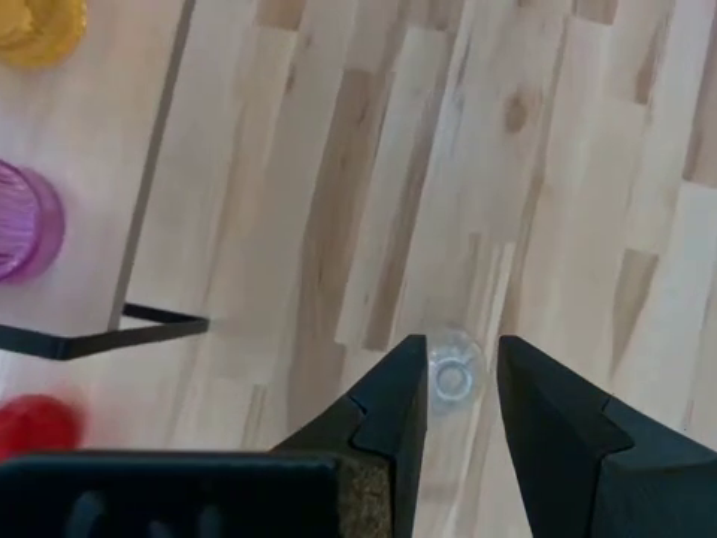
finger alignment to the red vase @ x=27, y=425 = 29.6 cm left, 16.5 cm down.
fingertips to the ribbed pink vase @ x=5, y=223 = 22.8 cm.
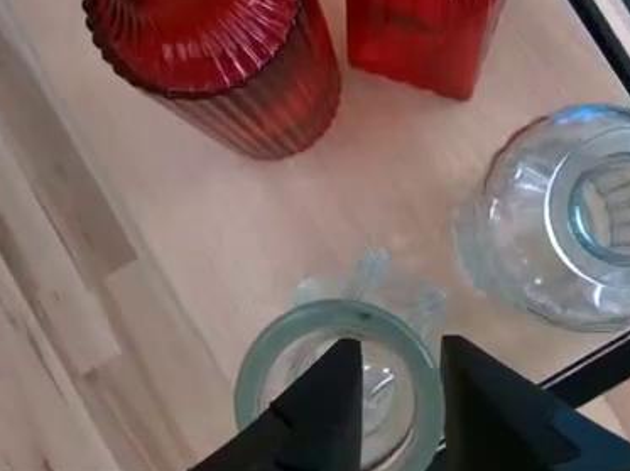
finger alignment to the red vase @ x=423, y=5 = 1.1 cm right, 7.1 cm up.
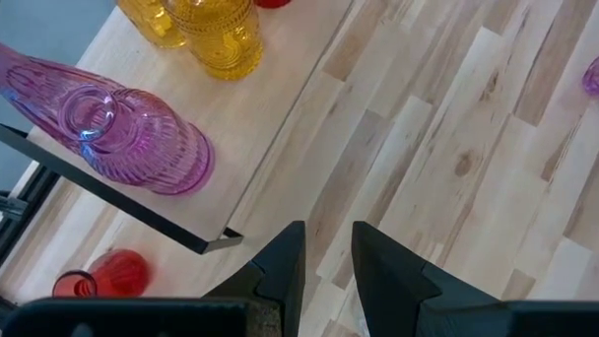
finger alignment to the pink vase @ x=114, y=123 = 11.1 cm left, 2.6 cm up.
